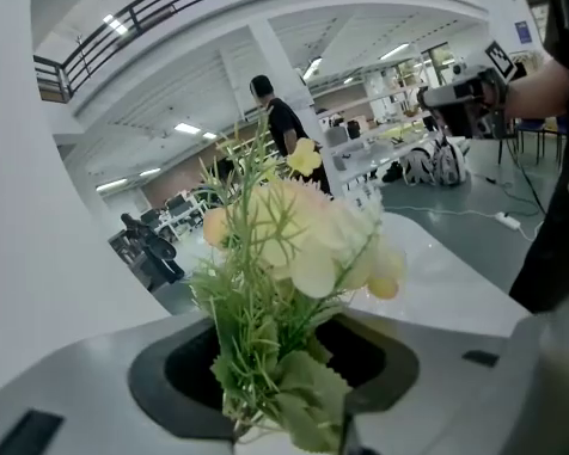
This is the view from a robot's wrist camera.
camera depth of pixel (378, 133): 6.6 ft
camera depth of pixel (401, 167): 7.4 ft
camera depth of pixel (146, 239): 9.1 ft
